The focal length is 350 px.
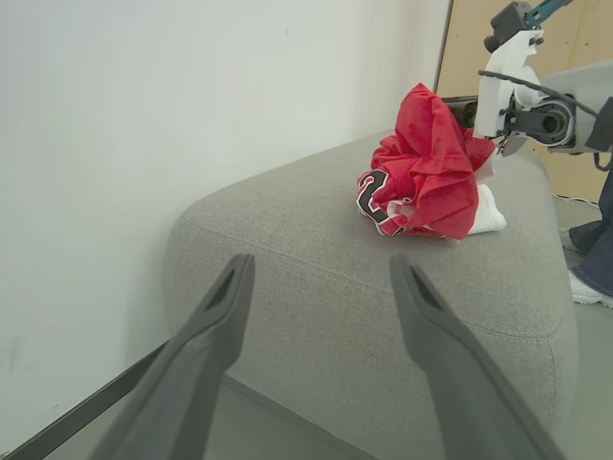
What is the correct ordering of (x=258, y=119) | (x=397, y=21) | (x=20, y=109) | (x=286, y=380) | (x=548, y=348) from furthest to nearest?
(x=397, y=21)
(x=258, y=119)
(x=286, y=380)
(x=20, y=109)
(x=548, y=348)

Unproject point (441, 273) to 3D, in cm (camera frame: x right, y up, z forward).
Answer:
(12.8, -4.1, 32.0)

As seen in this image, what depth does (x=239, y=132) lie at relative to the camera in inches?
24.21

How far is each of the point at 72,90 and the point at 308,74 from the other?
1.518 feet

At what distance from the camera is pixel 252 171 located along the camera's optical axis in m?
0.676

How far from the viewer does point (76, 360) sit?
50.5 centimetres

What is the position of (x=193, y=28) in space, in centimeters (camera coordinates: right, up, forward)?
(-15.7, 27.9, 46.6)

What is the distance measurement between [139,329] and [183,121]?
34.5 centimetres

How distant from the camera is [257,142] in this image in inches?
26.04

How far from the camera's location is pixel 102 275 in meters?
0.495

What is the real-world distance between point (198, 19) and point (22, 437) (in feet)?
2.041

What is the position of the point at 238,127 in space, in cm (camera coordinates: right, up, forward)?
(-12.0, 18.2, 60.7)

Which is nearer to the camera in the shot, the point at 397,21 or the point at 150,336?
the point at 150,336

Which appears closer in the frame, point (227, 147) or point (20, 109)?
point (20, 109)

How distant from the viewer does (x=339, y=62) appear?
0.797m

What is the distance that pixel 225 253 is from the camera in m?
0.449

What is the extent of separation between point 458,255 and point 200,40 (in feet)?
1.475

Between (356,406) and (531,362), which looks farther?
(356,406)

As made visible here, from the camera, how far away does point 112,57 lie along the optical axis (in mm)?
400

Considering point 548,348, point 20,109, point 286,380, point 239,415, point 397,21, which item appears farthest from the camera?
point 397,21

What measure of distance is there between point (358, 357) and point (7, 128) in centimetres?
43.1

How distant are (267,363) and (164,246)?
0.259 metres

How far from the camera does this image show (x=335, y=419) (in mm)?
408
